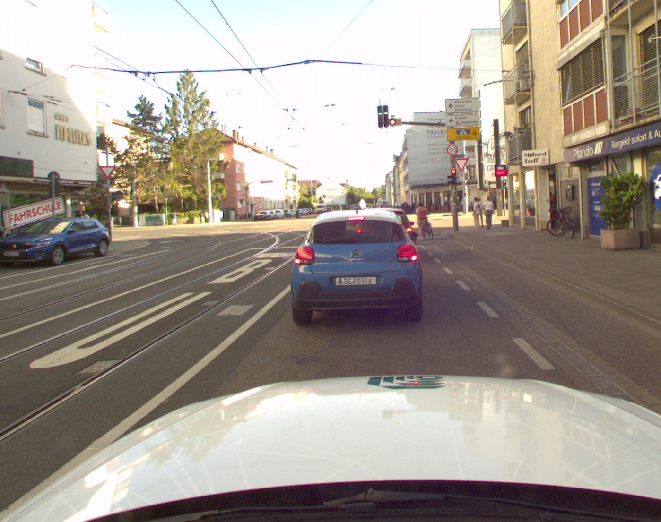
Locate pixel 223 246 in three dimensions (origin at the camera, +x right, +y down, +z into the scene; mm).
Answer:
(-4226, -690, 19880)

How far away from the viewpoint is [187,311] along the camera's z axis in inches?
296

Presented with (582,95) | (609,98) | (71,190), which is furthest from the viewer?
(71,190)

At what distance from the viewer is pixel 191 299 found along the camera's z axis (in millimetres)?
8383

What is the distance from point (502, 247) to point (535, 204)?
19.3 feet

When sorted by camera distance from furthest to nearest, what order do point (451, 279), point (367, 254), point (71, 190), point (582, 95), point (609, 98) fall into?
point (71, 190)
point (582, 95)
point (609, 98)
point (451, 279)
point (367, 254)

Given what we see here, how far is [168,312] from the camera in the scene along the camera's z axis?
7442 millimetres

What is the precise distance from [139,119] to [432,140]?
4180 cm

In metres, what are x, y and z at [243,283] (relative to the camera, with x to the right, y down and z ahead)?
(-1.68, 0.41, 9.81)

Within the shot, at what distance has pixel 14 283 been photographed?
12708 mm

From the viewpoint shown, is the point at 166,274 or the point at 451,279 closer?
the point at 451,279

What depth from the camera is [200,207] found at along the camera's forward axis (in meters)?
69.0

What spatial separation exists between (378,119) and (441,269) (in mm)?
13854

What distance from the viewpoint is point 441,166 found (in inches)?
2797

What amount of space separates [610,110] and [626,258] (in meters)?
4.01

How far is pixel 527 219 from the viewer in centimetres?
1944

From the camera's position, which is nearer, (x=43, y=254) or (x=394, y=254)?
(x=394, y=254)

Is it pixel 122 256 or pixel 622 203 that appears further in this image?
pixel 122 256

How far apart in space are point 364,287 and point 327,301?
18.5 inches

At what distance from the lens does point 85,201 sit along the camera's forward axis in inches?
2495

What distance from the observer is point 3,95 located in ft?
65.3

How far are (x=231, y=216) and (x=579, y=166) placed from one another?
198ft

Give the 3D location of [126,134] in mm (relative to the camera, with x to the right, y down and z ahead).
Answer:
(-29672, -18819, 71554)
